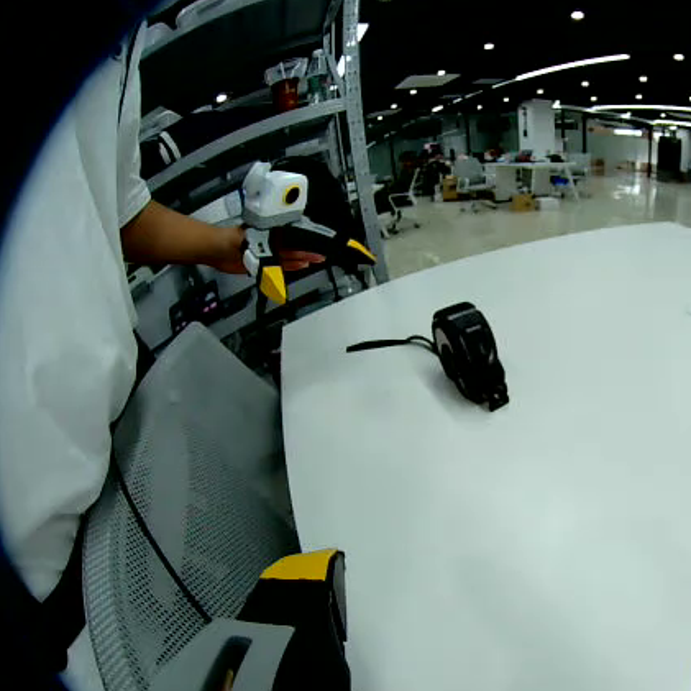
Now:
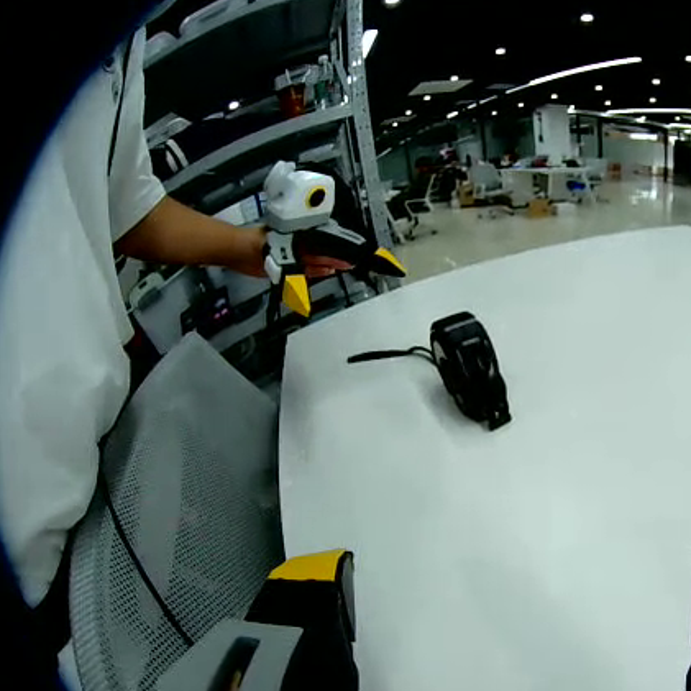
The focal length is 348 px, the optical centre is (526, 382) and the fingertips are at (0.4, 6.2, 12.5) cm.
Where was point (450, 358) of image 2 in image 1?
[453, 344]
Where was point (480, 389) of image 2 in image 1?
[479, 375]
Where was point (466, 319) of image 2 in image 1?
[468, 308]
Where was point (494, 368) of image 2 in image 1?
[494, 354]
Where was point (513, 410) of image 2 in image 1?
[511, 393]
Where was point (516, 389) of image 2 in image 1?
[512, 376]
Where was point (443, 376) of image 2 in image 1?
[444, 363]
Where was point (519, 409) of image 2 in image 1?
[516, 393]
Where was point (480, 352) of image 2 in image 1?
[482, 338]
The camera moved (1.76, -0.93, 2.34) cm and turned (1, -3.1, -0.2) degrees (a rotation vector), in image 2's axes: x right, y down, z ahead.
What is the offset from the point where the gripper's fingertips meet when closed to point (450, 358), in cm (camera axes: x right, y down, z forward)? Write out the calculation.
Same point in image 1: (453, 344)
Lens distortion: small
Without the rotation = (453, 344) rotated by (-1, 3.1, 0.2) degrees = (473, 350)
Shift in x = 473 − 450 = 23 px
Pixels from centre = 473 − 526 = -53 px
Depth = (focal length × move right − pixels from centre × move ahead) ÷ shift = (348 × 1.76 − (-53) × 2.34) ÷ 23 = (612.48 − (-124.02)) ÷ 23 = 736.5 ÷ 23 = 32.0 cm
Right of the camera = (x − centre x) × depth ÷ focal length = (450 − 526) × 32.0 ÷ 348 = -7.0 cm
Down from the camera = (y − centre y) × depth ÷ focal length = (358 − 382) × 32.0 ÷ 348 = -2.2 cm
Offset = (right, down, depth) − fingertips = (-7.0, -2.2, 32.0) − (0.4, 6.2, 12.5) = (-7.4, -8.4, 19.5) cm
Would closing now pinch that exact spot? no
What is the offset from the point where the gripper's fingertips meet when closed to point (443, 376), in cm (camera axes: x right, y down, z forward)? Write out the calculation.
Same point in image 1: (444, 363)
Lens distortion: small
Without the rotation = (444, 363) rotated by (-1, 3.1, 0.2) degrees = (464, 369)
Shift in x = 464 − 443 = 21 px
Pixels from centre = 464 − 526 = -62 px
Depth = (focal length × move right − pixels from centre × move ahead) ÷ shift = (348 × 1.76 − (-62) × 2.34) ÷ 21 = (612.48 − (-145.08)) ÷ 21 = 757.56 ÷ 21 = 36.1 cm
Right of the camera = (x − centre x) × depth ÷ focal length = (443 − 526) × 36.1 ÷ 348 = -8.6 cm
Down from the camera = (y − centre y) × depth ÷ focal length = (376 − 382) × 36.1 ÷ 348 = -0.6 cm
Offset = (right, down, depth) − fingertips = (-8.6, -0.6, 36.1) − (0.4, 6.2, 12.5) = (-9.0, -6.8, 23.6) cm
Would closing now pinch that exact spot? no
